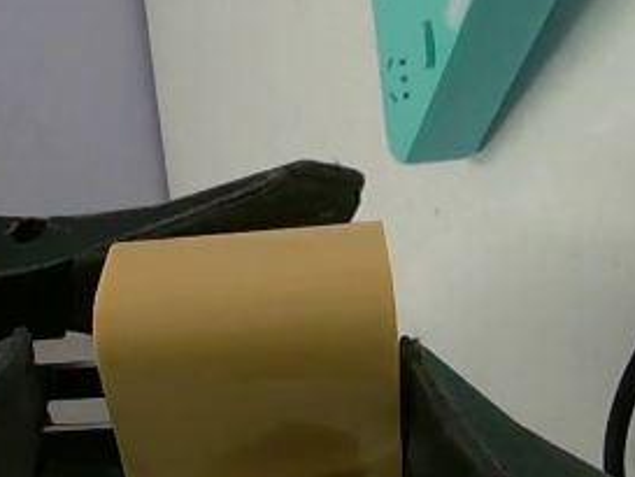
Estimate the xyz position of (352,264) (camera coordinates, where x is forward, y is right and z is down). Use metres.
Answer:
(0.133, 0.005, 0.004)

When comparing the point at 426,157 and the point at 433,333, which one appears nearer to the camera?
the point at 426,157

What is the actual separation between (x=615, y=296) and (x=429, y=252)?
11.6 centimetres

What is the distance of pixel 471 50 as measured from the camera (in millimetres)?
310

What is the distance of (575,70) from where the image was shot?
0.32 meters

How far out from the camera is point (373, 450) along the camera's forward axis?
9.7 centimetres

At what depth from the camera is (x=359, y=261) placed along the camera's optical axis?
0.13m

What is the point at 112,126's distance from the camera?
0.77 metres

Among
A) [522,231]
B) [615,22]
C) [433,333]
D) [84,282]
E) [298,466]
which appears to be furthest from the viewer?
[433,333]

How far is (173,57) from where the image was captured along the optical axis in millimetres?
719

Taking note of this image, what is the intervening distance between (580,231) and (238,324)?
8.95 inches

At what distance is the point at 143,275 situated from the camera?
0.440ft

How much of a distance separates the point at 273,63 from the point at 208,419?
17.14 inches

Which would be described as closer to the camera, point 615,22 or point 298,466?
point 298,466

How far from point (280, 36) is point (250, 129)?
0.08 meters

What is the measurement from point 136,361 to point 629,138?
22.1 cm

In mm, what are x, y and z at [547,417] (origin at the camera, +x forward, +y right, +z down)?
(366, 90, 71)

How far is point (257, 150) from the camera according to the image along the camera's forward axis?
0.60 metres

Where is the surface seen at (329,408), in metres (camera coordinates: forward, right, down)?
(0.112, 0.001, 0.021)

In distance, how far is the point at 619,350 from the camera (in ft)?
1.06

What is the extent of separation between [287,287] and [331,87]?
365 millimetres

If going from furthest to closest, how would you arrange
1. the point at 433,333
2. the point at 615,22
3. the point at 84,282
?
the point at 433,333 > the point at 615,22 > the point at 84,282

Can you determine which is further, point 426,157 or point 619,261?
point 426,157
